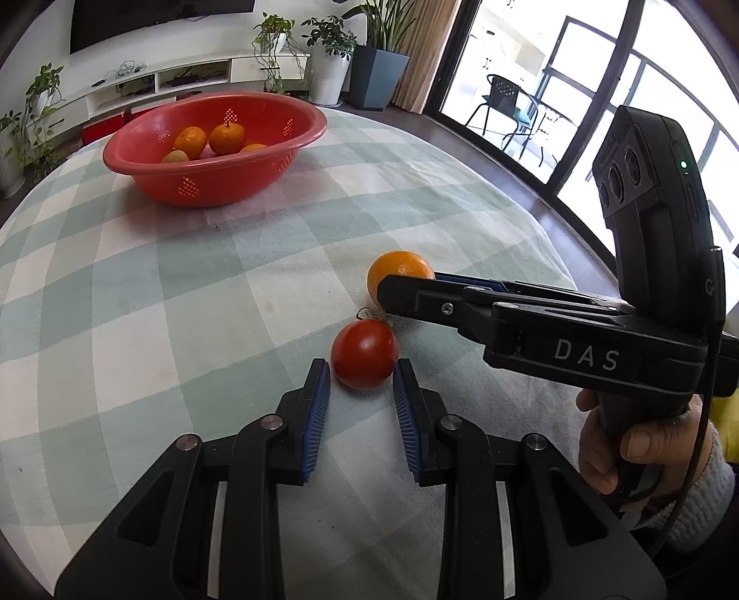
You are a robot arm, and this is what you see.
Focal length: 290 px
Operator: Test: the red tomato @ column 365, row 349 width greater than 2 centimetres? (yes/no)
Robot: yes
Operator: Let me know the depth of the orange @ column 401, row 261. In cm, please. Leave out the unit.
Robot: 14.8
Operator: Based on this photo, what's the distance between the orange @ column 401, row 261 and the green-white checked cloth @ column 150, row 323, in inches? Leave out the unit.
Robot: 5.7
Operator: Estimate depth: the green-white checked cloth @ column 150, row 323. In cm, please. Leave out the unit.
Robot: 12.7
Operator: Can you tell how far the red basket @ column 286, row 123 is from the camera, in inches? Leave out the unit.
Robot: 9.6
